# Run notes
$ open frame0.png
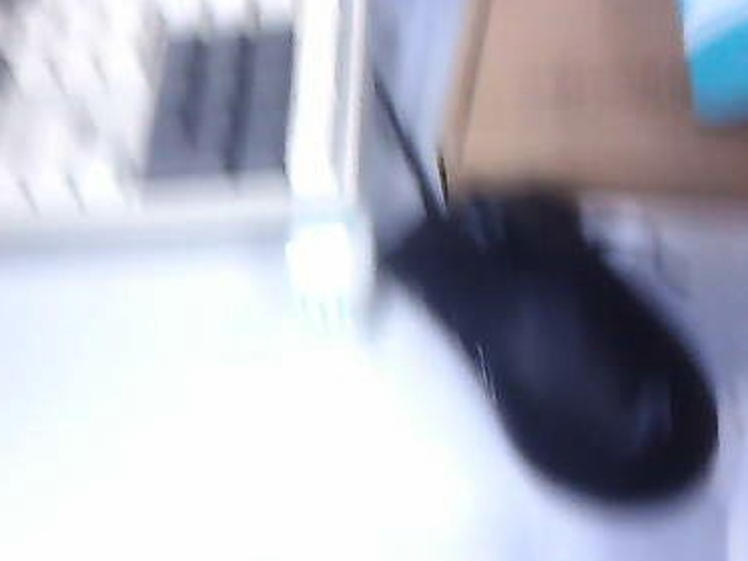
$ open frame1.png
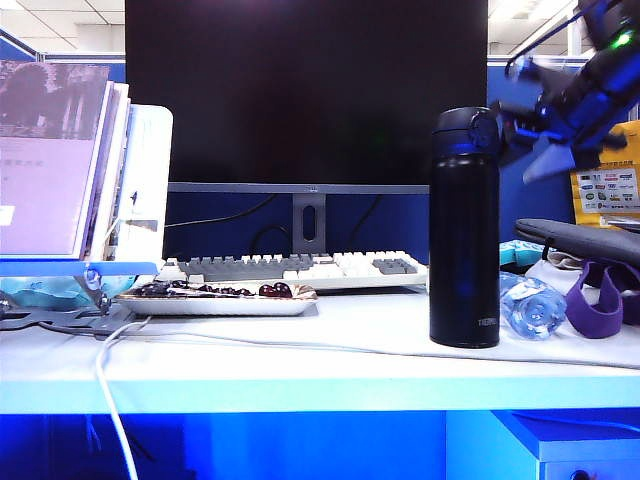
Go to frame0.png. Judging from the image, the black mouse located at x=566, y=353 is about 113mm long.
